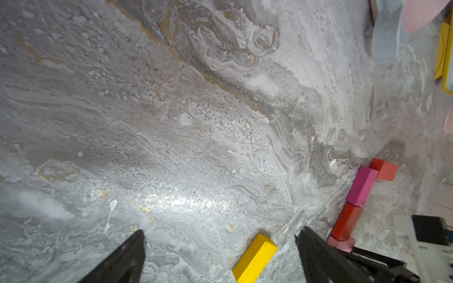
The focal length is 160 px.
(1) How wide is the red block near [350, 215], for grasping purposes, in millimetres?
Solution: 30 mm
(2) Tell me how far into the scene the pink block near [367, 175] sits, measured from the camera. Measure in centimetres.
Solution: 24.8 cm
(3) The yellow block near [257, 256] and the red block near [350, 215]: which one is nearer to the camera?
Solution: the yellow block
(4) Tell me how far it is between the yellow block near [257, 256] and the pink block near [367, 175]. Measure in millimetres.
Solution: 210 mm
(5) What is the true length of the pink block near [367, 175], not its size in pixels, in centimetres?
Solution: 6.0 cm
